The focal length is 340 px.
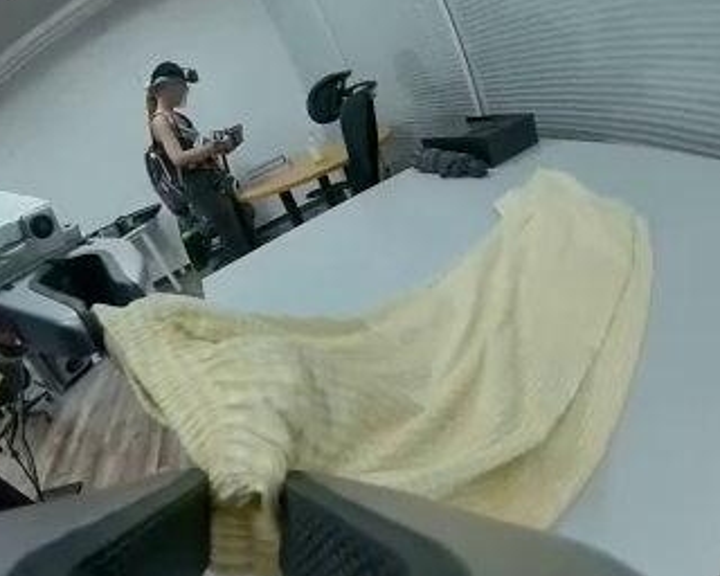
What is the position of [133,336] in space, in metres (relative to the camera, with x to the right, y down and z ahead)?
(-0.090, 0.020, 0.116)

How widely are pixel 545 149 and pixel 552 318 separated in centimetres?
70.1

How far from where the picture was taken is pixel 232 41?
2.649 meters

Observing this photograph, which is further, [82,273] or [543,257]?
[543,257]

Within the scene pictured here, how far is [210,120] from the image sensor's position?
9.258ft

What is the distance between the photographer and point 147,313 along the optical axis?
0.406ft

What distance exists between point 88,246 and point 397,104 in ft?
6.362

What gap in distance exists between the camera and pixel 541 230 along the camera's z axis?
51.9 cm

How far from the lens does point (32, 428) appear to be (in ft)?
5.486

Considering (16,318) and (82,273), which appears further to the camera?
(82,273)

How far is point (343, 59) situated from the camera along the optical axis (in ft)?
6.627

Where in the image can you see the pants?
(248, 487)

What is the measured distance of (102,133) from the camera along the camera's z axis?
97.21 inches

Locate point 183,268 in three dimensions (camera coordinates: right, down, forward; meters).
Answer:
(-1.807, -0.213, 3.189)

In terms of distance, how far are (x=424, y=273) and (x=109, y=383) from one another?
2422 millimetres

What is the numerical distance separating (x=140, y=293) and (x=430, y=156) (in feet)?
2.999

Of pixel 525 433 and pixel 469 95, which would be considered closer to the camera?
pixel 525 433

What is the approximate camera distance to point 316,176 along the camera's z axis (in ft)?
5.189
